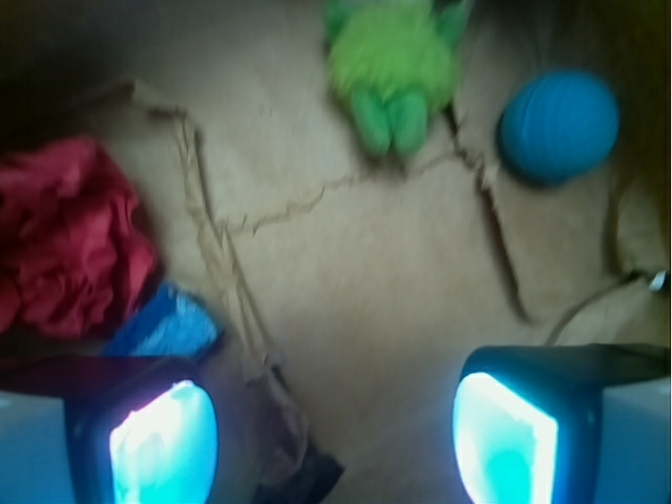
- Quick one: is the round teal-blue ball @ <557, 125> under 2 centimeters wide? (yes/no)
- No.
